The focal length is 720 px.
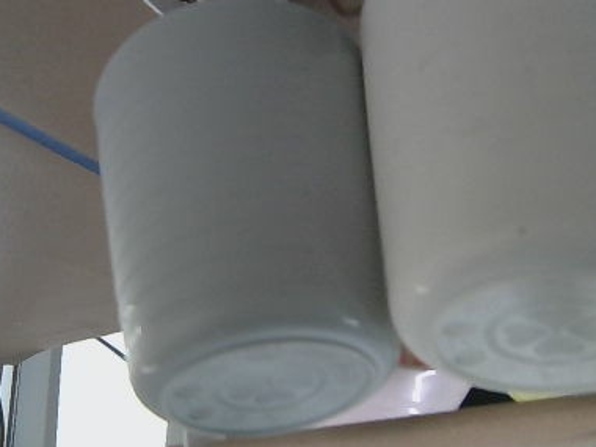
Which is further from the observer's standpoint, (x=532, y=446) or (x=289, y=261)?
(x=532, y=446)

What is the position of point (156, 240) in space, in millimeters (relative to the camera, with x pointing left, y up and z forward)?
(28, -3, 145)

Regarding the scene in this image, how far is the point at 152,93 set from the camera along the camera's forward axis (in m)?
0.16

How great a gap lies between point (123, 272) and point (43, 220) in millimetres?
328

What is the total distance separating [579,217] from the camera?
0.11 m

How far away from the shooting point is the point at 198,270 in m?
0.14

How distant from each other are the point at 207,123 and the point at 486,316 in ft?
0.23

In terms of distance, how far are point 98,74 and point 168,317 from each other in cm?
20.9

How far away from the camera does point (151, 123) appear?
15.7 centimetres

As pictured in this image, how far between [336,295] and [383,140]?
31mm

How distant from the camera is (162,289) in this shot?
14.0cm

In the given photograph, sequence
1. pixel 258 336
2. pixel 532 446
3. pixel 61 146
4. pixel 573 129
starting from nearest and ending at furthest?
pixel 573 129
pixel 258 336
pixel 532 446
pixel 61 146

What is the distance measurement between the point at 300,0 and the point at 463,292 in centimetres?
19.5

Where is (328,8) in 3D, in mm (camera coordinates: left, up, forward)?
(-12, 85, 286)

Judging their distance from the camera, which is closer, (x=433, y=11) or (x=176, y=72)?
(x=433, y=11)

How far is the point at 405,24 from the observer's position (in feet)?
0.46

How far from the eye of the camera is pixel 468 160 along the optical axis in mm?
118

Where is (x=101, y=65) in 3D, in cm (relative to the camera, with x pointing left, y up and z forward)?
(8.4, 6.8, 31.3)

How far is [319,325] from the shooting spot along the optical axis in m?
0.13

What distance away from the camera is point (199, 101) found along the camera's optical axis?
15.4 cm

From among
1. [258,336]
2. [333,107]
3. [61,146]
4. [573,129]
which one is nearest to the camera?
[573,129]

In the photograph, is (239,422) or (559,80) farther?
(239,422)
